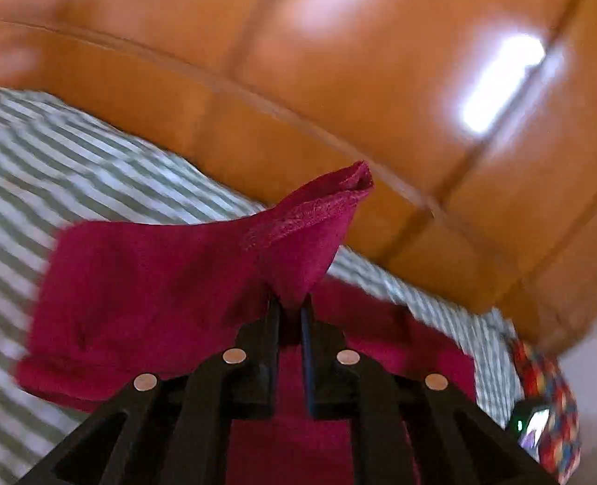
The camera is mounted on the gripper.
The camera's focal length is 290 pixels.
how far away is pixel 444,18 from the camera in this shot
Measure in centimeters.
Close to 27.3 cm.
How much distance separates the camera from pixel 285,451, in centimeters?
It's about 19.5 cm away.
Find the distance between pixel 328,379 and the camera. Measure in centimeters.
Approximately 7.3 cm.
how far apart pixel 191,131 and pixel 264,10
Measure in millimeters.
217 mm or so.
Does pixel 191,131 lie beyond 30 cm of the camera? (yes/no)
yes
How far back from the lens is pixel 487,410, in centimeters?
37.1 cm, roughly.
